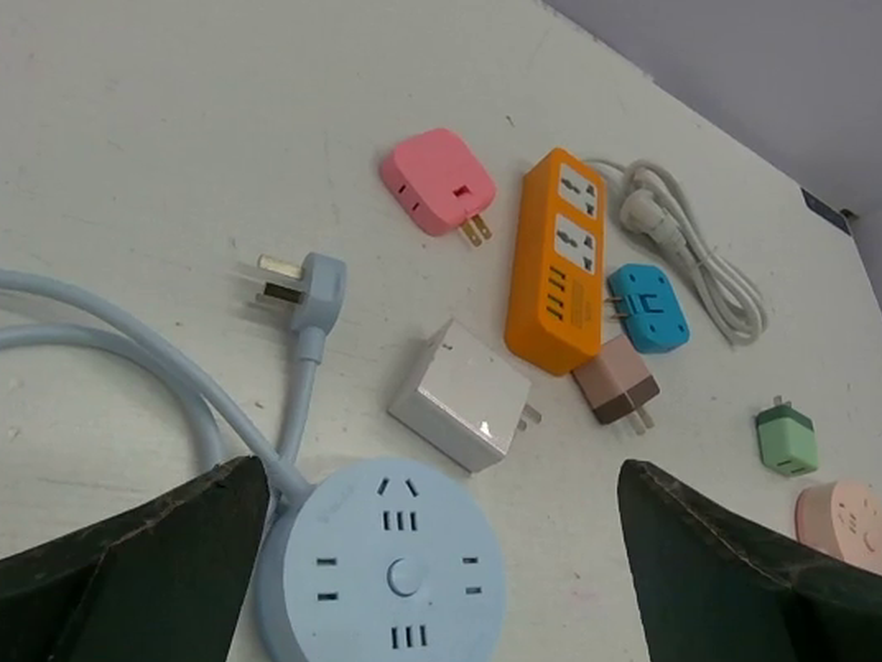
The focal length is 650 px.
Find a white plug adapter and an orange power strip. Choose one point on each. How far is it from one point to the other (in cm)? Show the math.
White plug adapter: at (463, 396), depth ≈ 31.3 cm
Orange power strip: at (558, 267), depth ≈ 39.0 cm
Offset in the image plane ≈ 9.7 cm
Depth offset = 39.0 − 31.3 = 7.7 cm
Total distance = √(offset in the image plane² + depth offset²) = √(9.7² + 7.7²) = 12.4 cm
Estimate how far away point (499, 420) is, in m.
0.320
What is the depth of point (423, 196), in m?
0.368
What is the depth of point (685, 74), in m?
0.680
